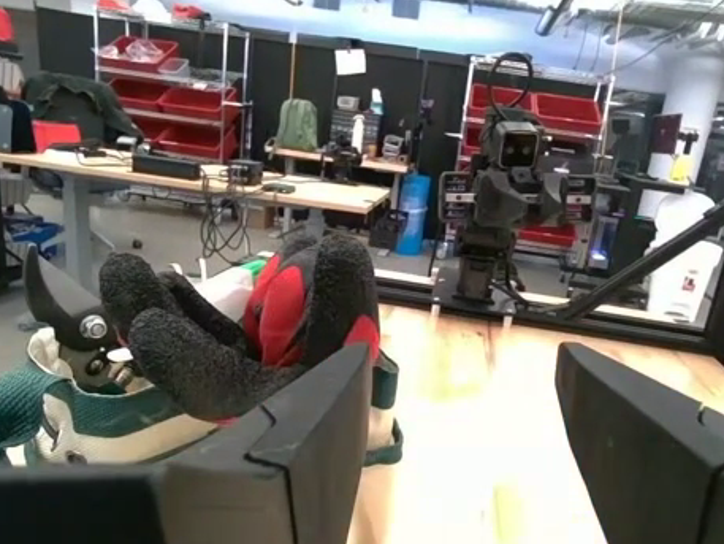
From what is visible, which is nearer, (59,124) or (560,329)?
(560,329)

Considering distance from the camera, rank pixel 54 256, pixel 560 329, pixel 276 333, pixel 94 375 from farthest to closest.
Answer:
pixel 54 256, pixel 560 329, pixel 94 375, pixel 276 333

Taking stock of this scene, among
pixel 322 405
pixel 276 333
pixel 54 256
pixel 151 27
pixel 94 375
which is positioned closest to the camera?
pixel 322 405

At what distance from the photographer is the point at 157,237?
4446mm

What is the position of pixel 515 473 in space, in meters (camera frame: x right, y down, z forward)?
(0.127, 0.166, 0.407)

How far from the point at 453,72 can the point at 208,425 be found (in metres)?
4.639

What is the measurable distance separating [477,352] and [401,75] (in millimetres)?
4288

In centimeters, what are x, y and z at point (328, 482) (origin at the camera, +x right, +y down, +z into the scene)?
(-0.5, 3.1, 7.6)

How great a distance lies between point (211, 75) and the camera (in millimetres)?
4861

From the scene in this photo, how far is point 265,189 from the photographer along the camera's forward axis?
7.572ft

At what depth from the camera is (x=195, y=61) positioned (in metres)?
4.841

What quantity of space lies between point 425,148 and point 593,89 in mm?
1605

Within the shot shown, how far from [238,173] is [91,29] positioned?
3.313 metres

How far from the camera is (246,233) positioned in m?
3.673

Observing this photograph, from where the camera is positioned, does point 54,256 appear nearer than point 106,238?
Yes

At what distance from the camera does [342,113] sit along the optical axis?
455.4cm

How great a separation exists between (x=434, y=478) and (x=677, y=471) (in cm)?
36.1

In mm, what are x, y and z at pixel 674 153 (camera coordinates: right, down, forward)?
(2312, -884, 3559)

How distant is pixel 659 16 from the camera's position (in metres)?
4.272

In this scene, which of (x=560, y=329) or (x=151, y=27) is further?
(x=151, y=27)

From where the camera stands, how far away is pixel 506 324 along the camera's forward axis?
734 millimetres

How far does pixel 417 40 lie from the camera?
4.756 meters

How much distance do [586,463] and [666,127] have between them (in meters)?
4.353
